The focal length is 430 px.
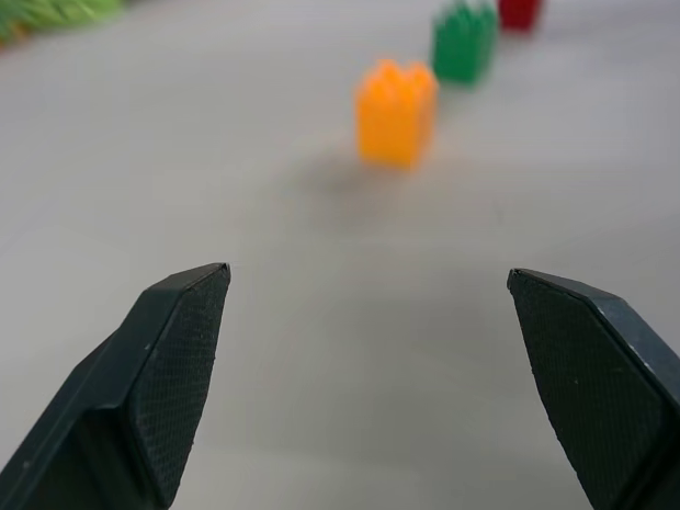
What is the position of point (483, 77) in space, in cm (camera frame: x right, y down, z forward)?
(9.3, -11.6, 27.8)

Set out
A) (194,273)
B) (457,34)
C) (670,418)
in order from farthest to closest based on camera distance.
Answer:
(457,34) → (194,273) → (670,418)

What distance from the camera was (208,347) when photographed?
0.286 feet

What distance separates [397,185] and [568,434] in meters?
0.15

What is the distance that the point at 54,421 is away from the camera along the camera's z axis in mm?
56

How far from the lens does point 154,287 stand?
76 millimetres

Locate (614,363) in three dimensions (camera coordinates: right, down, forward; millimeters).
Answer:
(43, 17, 66)

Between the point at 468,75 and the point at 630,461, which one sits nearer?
the point at 630,461

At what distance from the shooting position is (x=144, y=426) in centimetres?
6.0

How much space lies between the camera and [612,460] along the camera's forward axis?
6.6cm

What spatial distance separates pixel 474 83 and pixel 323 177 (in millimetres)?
130

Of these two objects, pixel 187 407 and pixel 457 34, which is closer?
pixel 187 407

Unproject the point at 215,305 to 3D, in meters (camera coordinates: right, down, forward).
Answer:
(-0.027, 0.011, 0.094)

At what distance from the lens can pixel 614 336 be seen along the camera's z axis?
0.220 feet

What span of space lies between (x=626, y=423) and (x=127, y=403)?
2.83 inches

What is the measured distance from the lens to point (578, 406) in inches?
2.90

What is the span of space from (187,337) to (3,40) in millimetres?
526

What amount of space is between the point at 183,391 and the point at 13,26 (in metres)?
0.52

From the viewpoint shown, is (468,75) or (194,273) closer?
(194,273)

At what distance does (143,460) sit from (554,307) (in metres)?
0.08

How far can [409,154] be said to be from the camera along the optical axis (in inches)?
8.75

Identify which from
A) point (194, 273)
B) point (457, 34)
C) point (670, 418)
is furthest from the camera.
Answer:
point (457, 34)

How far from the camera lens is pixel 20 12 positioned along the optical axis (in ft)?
1.34
